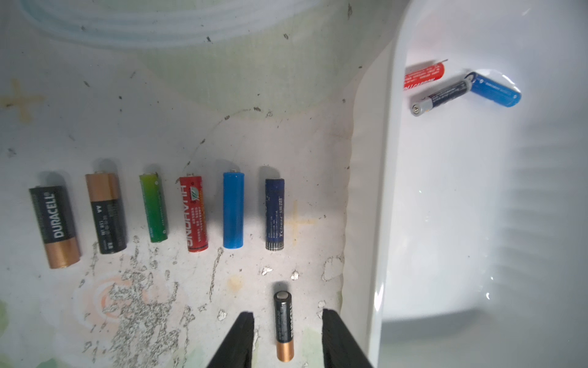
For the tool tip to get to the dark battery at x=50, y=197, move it fourteen centimetres to the left, three centimetres up and five centimetres forward.
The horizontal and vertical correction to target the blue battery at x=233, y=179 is four centimetres to the left and four centimetres up.
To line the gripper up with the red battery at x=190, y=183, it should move six centimetres to the left and three centimetres up.
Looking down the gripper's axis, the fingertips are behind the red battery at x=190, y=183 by six centimetres.
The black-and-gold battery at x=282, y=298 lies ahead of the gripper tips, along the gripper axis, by four centimetres.
